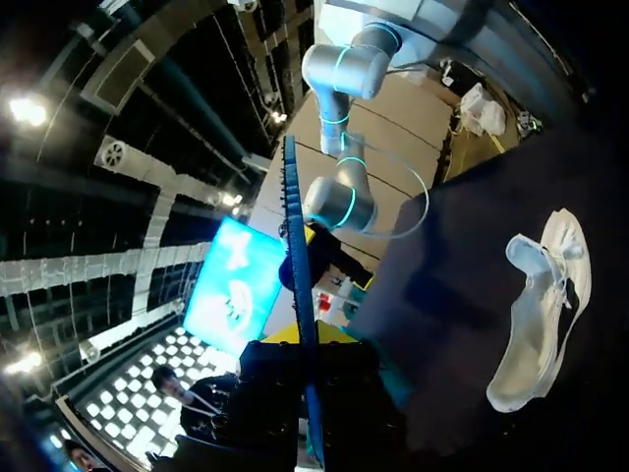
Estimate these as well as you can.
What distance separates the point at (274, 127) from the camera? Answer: 6.69 meters
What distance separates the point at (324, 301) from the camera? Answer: 1.94 meters
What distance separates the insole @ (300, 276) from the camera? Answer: 0.09 meters
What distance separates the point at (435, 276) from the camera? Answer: 0.51 meters
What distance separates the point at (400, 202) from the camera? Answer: 2.18 meters
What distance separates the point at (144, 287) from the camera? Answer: 4.18 meters
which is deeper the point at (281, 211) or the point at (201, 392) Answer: the point at (281, 211)
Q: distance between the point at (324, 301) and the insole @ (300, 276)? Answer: 1.94 meters
